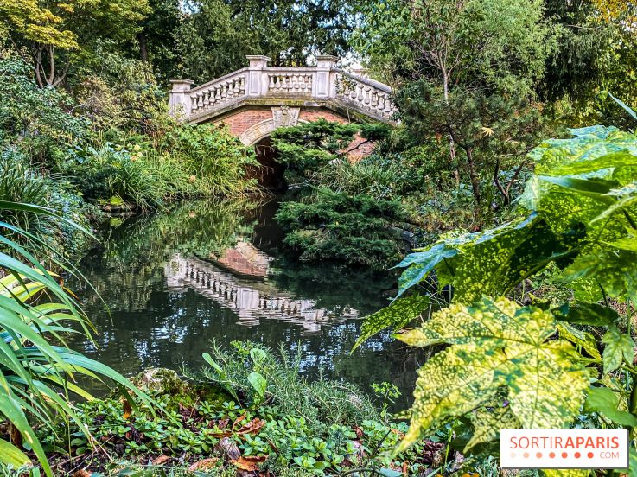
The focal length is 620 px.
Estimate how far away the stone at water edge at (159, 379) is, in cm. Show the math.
Endpoints: (130, 380), (186, 381)
Real size: about 24.1 cm
Size in the image = sqrt((186 - 130)^2 + (381 - 380)^2) = 56 px
Depth = focal length * real size / size in the image = 620 * 24.1 / 56 = 266.8 cm
